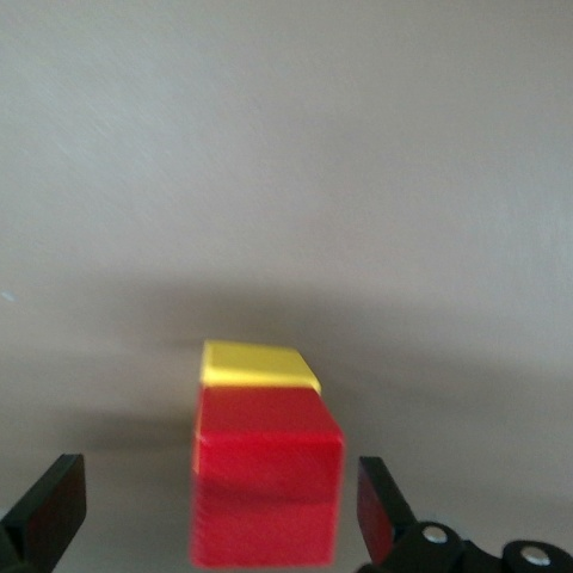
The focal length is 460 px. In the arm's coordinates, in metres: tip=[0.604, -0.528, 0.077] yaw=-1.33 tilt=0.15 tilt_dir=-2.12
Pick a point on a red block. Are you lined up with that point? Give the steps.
Red block: at (267, 456)
Going straight down, the gripper lands at: (222, 466)
Offset right in the picture ≈ 0.015 m
Offset up in the picture ≈ 0.010 m
Picture right, in the arm's axes = (cos(yaw), sin(yaw)) = (cos(-1.33), sin(-1.33)) = (0.238, -0.971)
Picture up, in the arm's axes = (-sin(yaw), cos(yaw)) = (0.971, 0.238)
Move = offset right * picture right + offset up * picture up = 0.015 * (0.238, -0.971) + 0.010 * (0.971, 0.238) = (0.013, -0.012) m
Target = tip + move = (0.604, -0.528) + (0.013, -0.012) = (0.617, -0.540) m
Length of the move = sqrt(0.013^2 + (-0.012)^2) = 0.018 m
Lined up (within 0.02 m)? 0.018 < 0.02, so yes
